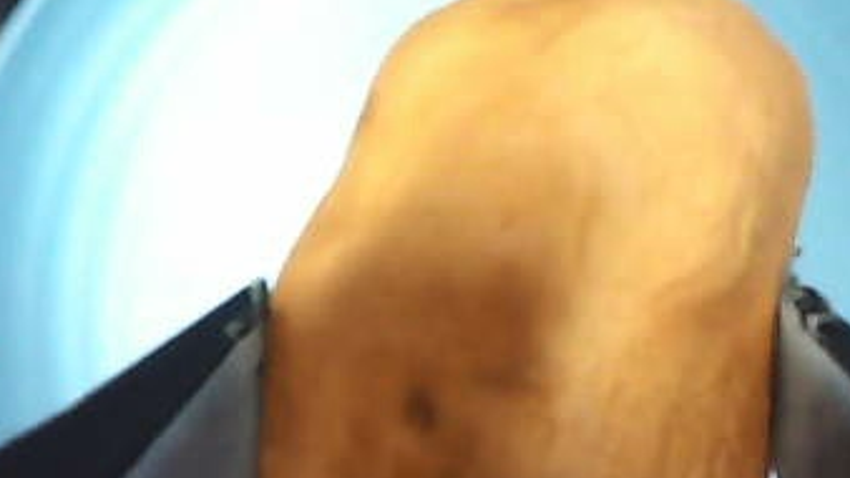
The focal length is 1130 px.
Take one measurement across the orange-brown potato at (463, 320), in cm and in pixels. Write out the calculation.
Actual size ≈ 5.4 cm
Opposite edges: (273, 293), (774, 365)
Size in the image = √((774 - 273)² + (365 - 293)²) = 506 px
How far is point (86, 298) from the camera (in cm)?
22.9
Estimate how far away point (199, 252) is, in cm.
22.8
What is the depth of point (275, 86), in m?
0.228
